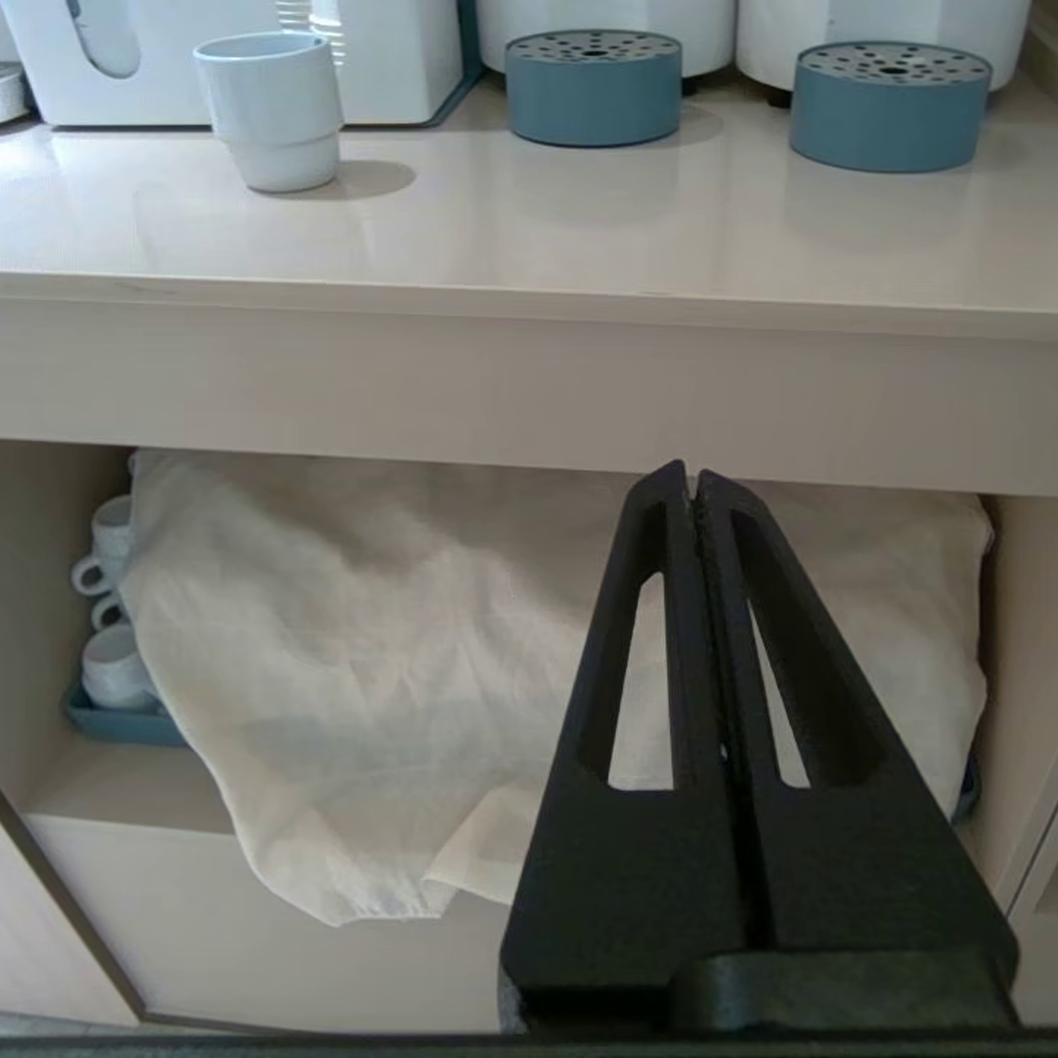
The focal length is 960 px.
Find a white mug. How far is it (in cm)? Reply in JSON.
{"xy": [115, 678], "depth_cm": 86.5}
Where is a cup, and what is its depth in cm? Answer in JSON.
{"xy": [265, 71], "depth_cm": 53.3}
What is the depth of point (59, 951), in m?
0.979
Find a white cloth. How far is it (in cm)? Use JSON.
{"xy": [356, 589], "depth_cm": 79.3}
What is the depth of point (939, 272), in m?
0.472
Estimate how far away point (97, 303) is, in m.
0.498
